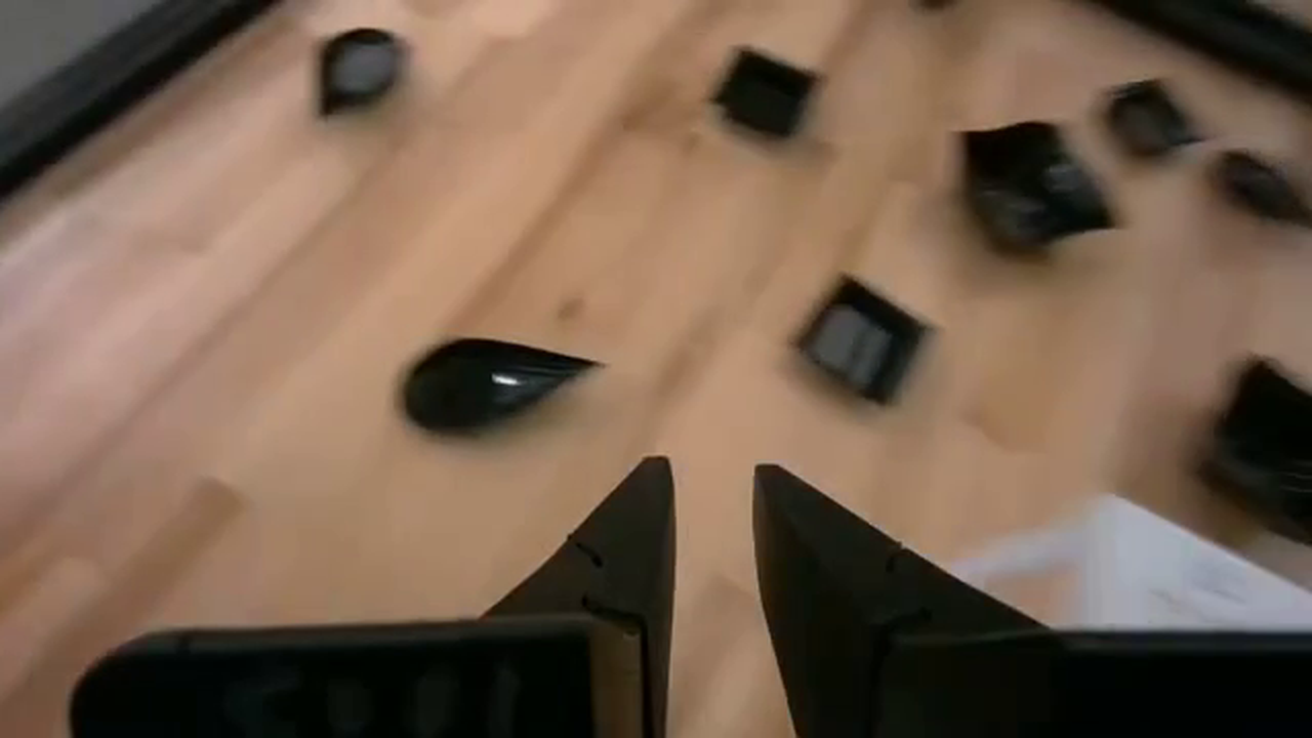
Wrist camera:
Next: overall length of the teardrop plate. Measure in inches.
3.0 in.
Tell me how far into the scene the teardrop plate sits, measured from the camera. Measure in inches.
12.4 in.
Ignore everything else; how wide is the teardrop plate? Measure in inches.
1.6 in.
